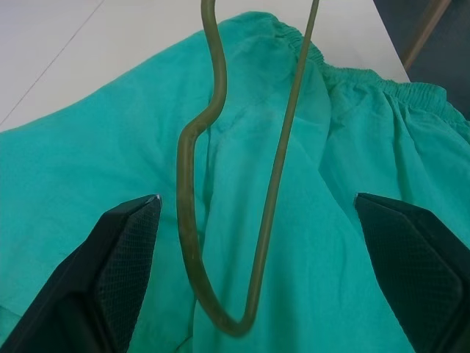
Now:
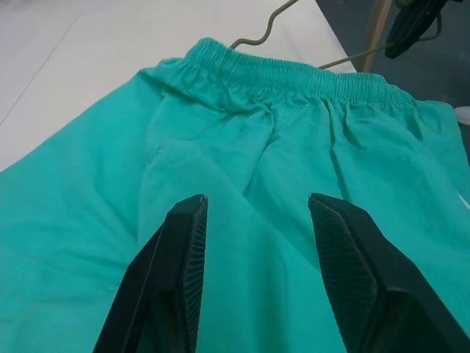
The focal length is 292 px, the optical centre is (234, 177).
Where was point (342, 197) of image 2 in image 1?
[400, 197]
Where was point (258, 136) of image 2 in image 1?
[323, 124]
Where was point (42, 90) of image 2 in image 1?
[97, 37]
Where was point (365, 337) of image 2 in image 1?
on the gripper
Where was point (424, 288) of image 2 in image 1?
on the gripper
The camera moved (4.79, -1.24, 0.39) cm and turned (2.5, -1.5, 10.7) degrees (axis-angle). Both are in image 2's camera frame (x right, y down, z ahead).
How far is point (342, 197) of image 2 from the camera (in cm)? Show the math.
Match in image 1: (400, 197)
Lens distortion: small
With the camera's turn undone = (400, 197) rotated by (-2.5, 1.5, -10.7) degrees = (413, 178)
Disparity in x = 413 - 342 = 71 px
Pixels from centre = 413 - 234 = 179 px
Depth = (focal length · move right - pixels from centre · move ahead) / disparity = (292 · 4.79 - 179 · 0.39) / 71 = (1398.68 - 69.81) / 71 = 1328.87 / 71 = 18.7 cm
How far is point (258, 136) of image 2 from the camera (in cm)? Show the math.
Match in image 1: (323, 124)
Lens distortion: small
With the camera's turn undone = (323, 124) rotated by (-2.5, 1.5, -10.7) degrees = (320, 120)
Disparity in x = 320 - 258 = 62 px
Pixels from centre = 320 - 234 = 86 px
Depth = (focal length · move right - pixels from centre · move ahead) / disparity = (292 · 4.79 - 86 · 0.39) / 62 = (1398.68 - 33.54) / 62 = 1365.14 / 62 = 22.0 cm
